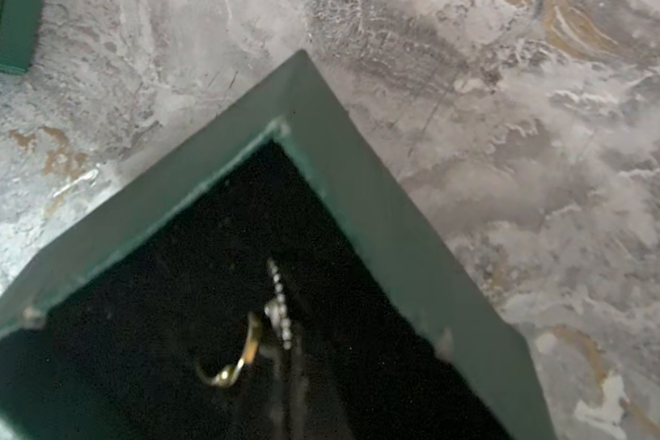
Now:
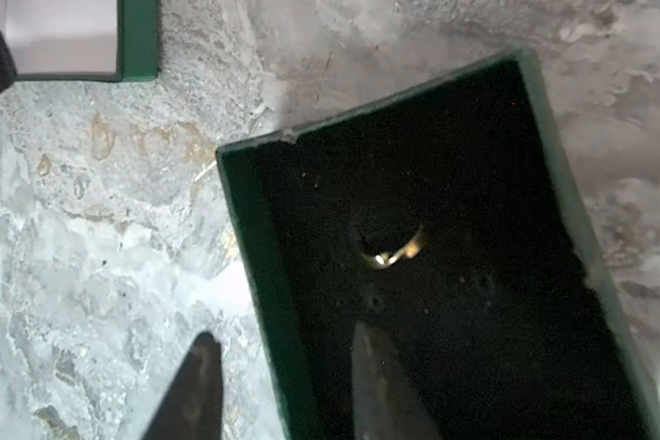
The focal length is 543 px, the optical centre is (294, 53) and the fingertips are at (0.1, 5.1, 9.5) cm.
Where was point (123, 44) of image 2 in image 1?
out of view
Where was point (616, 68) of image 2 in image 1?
[498, 121]
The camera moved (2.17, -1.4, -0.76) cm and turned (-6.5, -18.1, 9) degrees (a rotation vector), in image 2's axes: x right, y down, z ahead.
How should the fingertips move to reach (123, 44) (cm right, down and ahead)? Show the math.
Match in image 1: out of view, so can't triangulate
Estimated depth ≈ 17.5 cm
Right of the camera = (x - centre x) * depth / focal length = (123 - 294) * 17.5 / 543 = -5.5 cm
Down from the camera = (y - centre y) * depth / focal length = (44 - 53) * 17.5 / 543 = -0.3 cm
From the fingertips = (right, down, depth) - fingertips = (-5.5, -0.3, 17.5) - (0.1, 5.1, 9.5) = (-5.6, -5.4, 8.0) cm
If I closed now, would that point be between the fingertips? no
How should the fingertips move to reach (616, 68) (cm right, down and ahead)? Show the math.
Match in image 1: (498, 121)
Lens distortion: small
Corrected for the turn = (498, 121) rotated by (6.5, 18.1, -9) degrees = (732, 12)
Parallax in x = 732 - 616 = 116 px
Pixels from centre = 732 - 294 = 438 px
Depth = (focal length * move right - pixels from centre * move ahead) / parallax = (543 * 2.17 - 438 * (-0.76)) / 116 = (1178.31 - (-332.88)) / 116 = 1511.19 / 116 = 13.0 cm
Right of the camera = (x - centre x) * depth / focal length = (616 - 294) * 13.0 / 543 = 7.7 cm
Down from the camera = (y - centre y) * depth / focal length = (68 - 53) * 13.0 / 543 = 0.4 cm
From the fingertips = (right, down, depth) - fingertips = (7.7, 0.4, 13.0) - (0.1, 5.1, 9.5) = (7.6, -4.7, 3.5) cm
If I closed now, would that point be between the fingertips? no
